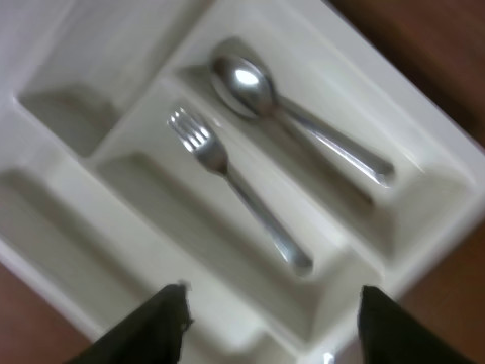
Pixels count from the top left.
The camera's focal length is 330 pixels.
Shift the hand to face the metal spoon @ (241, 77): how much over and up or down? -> 0.024 m left, 0.036 m up
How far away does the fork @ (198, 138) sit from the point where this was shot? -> roughly 0.295 m
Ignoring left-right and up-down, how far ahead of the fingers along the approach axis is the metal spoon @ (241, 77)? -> roughly 0.214 m
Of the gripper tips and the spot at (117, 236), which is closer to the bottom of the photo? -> the gripper tips
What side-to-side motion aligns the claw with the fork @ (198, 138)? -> 0.065 m left
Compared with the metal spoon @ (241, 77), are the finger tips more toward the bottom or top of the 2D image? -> bottom
